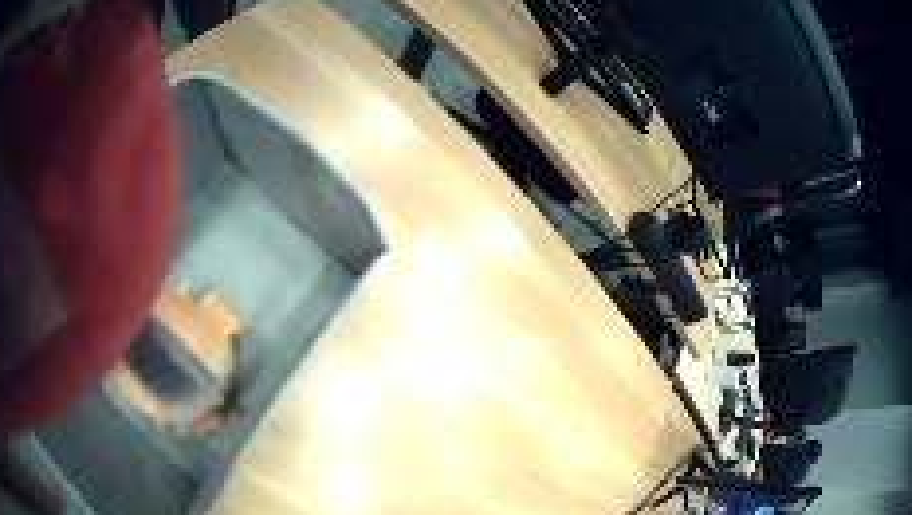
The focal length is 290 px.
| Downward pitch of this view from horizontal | 62° |
